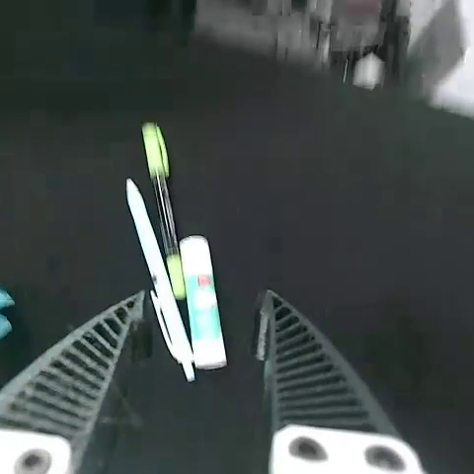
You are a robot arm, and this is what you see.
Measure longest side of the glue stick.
8.6 centimetres
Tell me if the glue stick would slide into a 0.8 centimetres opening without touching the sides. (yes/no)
no
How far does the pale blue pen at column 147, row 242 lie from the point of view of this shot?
30.2 centimetres
